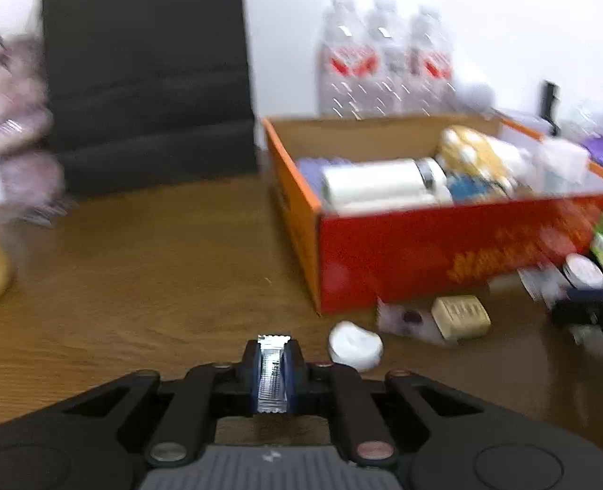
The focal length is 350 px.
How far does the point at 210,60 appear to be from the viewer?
0.334 metres

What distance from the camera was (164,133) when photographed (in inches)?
14.43

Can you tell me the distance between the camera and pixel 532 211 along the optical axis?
0.197 metres

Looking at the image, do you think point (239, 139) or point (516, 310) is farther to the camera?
point (239, 139)

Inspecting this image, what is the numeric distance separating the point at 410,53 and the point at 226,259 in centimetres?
39.5

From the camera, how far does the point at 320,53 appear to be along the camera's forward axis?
0.440 m

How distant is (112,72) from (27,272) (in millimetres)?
233

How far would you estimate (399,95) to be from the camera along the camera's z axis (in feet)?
1.511

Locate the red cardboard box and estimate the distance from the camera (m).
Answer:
(441, 243), 0.193 m

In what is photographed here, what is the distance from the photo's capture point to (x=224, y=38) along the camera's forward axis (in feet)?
1.062

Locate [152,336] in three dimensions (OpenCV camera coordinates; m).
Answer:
(-0.091, 0.056, 0.197)

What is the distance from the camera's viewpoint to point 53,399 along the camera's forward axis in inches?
5.95

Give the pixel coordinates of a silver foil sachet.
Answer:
(272, 382)

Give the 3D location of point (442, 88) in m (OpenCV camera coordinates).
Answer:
(0.211, -0.232, 0.458)

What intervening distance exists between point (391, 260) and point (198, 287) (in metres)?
0.131

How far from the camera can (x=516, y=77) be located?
511mm

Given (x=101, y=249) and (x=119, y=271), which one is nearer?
(x=119, y=271)

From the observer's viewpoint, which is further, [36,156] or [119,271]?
[36,156]

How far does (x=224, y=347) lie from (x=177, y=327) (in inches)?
1.42
